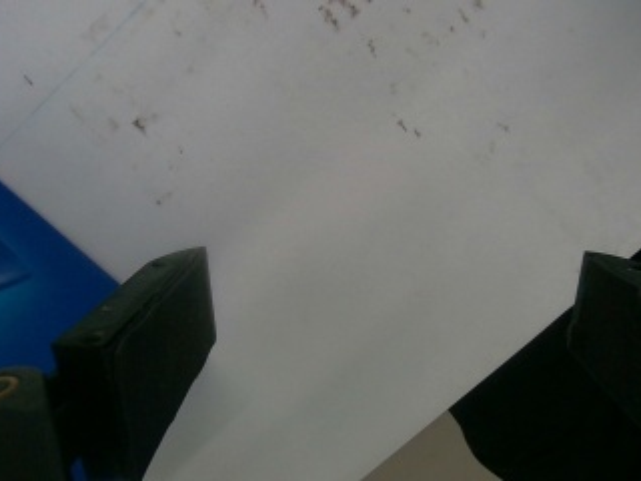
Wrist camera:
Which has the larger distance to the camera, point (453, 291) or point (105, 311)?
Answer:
Probably point (453, 291).
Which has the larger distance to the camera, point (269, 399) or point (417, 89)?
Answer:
Probably point (269, 399).
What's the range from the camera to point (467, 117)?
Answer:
I'd estimate 24.5 cm.
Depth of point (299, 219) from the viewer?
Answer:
25.5 cm from the camera.
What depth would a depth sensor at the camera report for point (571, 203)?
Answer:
About 25.8 cm.
